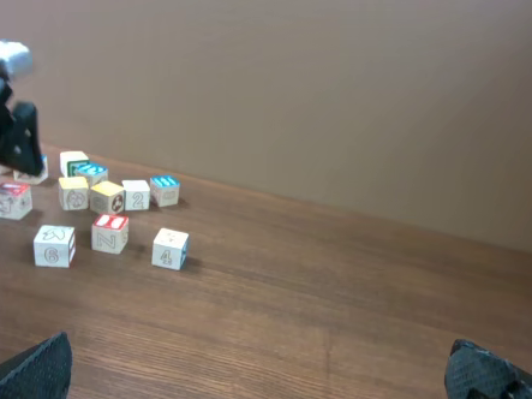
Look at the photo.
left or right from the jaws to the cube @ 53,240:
Left.
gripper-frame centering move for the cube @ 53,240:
194 mm left, 101 mm down.
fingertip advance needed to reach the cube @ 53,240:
246 mm.
